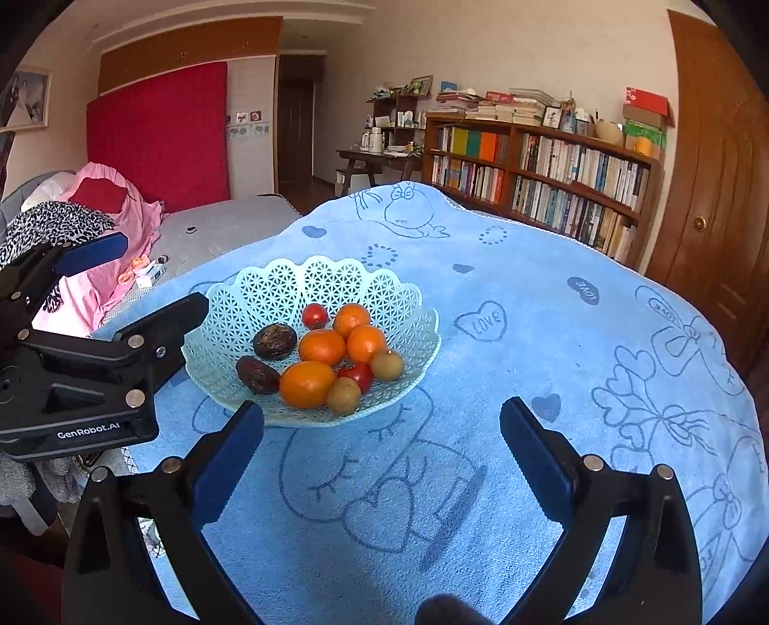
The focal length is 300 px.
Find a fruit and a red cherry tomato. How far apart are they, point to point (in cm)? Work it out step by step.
Fruit: pixel (305, 382), depth ≈ 20.4 cm
Red cherry tomato: pixel (359, 372), depth ≈ 22.3 cm
Gap across the image ≈ 3.8 cm
Depth gap = 22.3 - 20.4 = 1.9 cm
Total distance = √(gap across the image² + depth gap²) = √(3.8² + 1.9²) = 4.2 cm
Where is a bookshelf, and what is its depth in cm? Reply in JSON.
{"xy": [577, 211], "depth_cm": 116.7}
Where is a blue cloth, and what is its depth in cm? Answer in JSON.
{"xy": [361, 519], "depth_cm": 15.3}
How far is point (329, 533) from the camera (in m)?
0.144
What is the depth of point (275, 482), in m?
0.168
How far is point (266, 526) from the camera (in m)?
0.141
